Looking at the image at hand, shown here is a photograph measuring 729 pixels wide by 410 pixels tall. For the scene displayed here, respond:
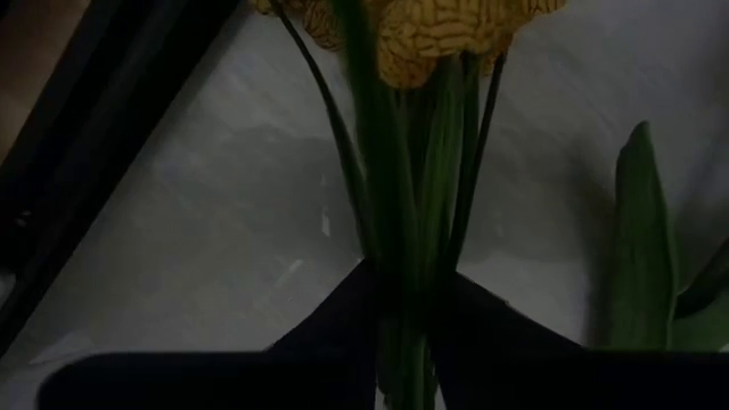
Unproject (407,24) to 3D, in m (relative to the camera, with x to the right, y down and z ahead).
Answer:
(0.008, -0.038, 0.076)

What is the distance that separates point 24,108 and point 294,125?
0.289 feet

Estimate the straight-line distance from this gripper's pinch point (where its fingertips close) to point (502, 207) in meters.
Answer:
0.037

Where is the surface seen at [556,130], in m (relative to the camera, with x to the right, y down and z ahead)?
(0.054, -0.022, 0.105)

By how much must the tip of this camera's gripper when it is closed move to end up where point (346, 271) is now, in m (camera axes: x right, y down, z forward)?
(-0.017, 0.002, 0.014)

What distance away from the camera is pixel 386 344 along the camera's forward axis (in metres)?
0.098

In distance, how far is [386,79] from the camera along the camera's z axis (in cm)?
8.3

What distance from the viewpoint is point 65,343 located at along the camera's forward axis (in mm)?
141

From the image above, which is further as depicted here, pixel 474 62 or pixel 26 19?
pixel 26 19

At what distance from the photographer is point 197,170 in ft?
0.389

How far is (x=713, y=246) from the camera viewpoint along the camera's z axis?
0.364 ft

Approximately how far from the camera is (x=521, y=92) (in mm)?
103

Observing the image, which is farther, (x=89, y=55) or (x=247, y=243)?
(x=247, y=243)

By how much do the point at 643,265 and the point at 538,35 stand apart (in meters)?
0.067

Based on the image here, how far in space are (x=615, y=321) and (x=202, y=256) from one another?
131 millimetres

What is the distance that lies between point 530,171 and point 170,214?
0.381 ft

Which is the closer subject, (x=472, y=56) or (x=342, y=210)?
(x=472, y=56)

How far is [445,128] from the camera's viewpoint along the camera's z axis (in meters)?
0.089

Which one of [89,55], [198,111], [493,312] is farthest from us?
[198,111]

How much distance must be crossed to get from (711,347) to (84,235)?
195 mm

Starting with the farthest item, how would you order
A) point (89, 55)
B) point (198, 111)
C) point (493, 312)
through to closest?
1. point (198, 111)
2. point (89, 55)
3. point (493, 312)

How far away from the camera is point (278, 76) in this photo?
0.356ft

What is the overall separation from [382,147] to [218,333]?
0.095 metres

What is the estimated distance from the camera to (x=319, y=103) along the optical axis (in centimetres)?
11.0

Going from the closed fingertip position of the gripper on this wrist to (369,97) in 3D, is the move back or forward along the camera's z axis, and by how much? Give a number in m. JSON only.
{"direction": "back", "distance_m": 0.020}

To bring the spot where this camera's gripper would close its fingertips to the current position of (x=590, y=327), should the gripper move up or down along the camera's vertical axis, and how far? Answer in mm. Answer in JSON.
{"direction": "down", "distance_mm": 21}

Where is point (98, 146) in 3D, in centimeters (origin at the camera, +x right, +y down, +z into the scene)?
(-7.4, -1.7, 10.1)
